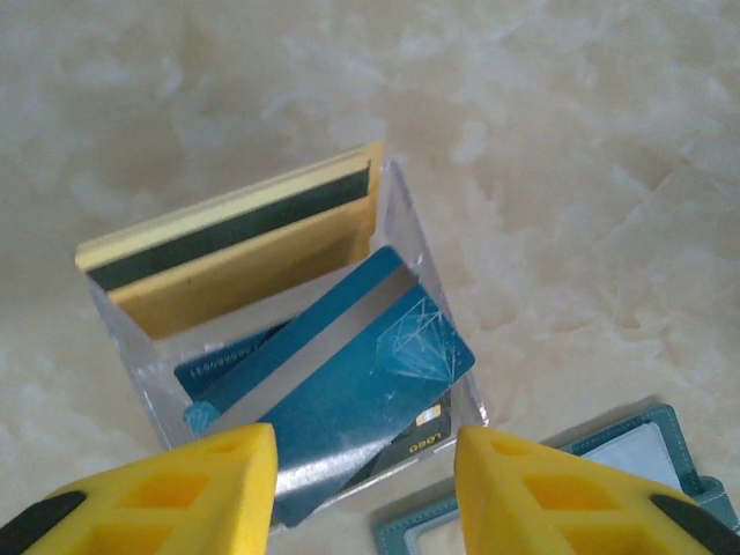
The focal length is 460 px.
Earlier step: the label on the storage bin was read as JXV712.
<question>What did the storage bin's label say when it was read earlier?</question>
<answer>JXV712</answer>
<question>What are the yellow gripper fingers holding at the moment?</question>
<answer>Nothing visible</answer>
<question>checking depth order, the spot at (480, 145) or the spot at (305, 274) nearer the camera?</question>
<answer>spot at (305, 274)</answer>
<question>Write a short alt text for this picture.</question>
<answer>A yellow two-fingered gripper reaches toward a clear box of plastic cards on a marbled surface.</answer>
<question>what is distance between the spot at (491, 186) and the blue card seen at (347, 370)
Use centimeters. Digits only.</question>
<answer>12.9</answer>
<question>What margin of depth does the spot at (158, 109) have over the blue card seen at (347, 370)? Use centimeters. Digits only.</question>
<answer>5.3</answer>
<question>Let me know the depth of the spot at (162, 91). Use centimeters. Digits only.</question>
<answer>20.4</answer>
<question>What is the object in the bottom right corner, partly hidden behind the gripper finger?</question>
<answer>It is a teal item with stitched edges and a clear or pale panel, like a badge or card holder.</answer>
